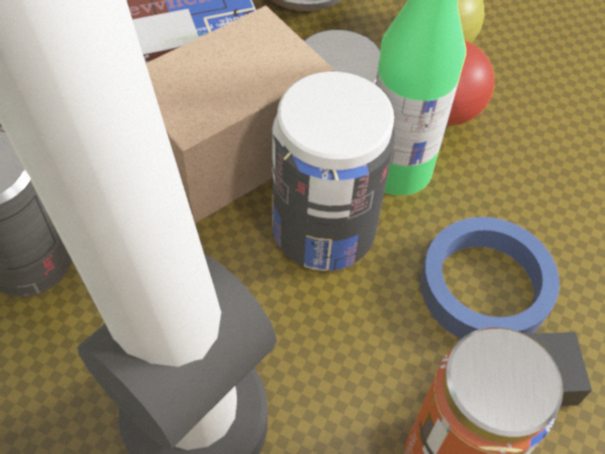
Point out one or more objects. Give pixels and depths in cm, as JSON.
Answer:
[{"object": "box", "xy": [228, 104], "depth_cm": 57.1}]

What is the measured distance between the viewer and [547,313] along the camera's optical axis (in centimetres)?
56.1

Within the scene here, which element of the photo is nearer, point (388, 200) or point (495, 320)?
point (495, 320)

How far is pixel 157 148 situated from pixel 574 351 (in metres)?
0.365

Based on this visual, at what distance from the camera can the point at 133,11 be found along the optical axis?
0.674 m

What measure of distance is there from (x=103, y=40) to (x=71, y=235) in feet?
0.310

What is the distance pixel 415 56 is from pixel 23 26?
0.338 metres

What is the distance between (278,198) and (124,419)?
0.605 ft

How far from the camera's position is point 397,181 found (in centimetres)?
63.0

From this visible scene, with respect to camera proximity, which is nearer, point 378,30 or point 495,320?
point 495,320

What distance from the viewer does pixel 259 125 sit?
58.4 centimetres

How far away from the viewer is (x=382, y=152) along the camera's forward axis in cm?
50.9

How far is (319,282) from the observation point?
597mm

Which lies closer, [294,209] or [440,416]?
[440,416]

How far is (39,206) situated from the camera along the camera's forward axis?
20.41 inches

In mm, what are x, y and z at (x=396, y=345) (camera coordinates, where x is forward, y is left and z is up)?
(569, -70, -88)

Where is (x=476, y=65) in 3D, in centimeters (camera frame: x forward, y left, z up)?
(64.1, -14.5, 13.4)

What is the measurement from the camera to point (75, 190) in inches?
11.29
